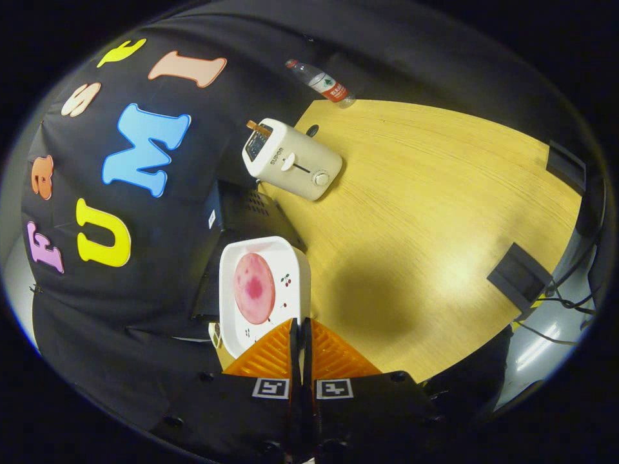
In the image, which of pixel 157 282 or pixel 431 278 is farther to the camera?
pixel 157 282

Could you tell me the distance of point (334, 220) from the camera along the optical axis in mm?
414

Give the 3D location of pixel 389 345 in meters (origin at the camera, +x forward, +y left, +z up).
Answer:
(0.223, -0.107, -0.174)

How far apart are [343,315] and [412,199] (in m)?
0.238

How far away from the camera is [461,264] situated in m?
0.195

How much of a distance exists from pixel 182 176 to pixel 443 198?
756mm

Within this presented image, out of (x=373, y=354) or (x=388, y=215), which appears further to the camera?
(x=388, y=215)

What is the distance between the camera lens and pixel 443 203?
0.245 metres

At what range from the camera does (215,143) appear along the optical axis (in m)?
0.613

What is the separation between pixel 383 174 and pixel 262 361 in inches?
14.78

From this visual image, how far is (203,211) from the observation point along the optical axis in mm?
475

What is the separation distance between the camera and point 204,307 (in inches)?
15.63

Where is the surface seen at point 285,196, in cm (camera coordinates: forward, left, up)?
(60.8, 7.2, 12.0)

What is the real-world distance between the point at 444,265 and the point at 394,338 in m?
0.127

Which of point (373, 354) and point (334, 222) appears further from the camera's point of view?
point (334, 222)

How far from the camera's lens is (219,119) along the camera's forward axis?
0.572 metres

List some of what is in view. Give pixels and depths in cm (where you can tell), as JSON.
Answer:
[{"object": "white plate", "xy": [295, 270]}, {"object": "water bottle", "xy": [322, 82]}, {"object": "pink food slice", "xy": [255, 288]}, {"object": "white toaster", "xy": [291, 161], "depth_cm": 33.9}, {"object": "black toaster oven", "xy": [240, 219], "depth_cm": 36.3}]

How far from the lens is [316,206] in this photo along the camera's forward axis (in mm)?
478
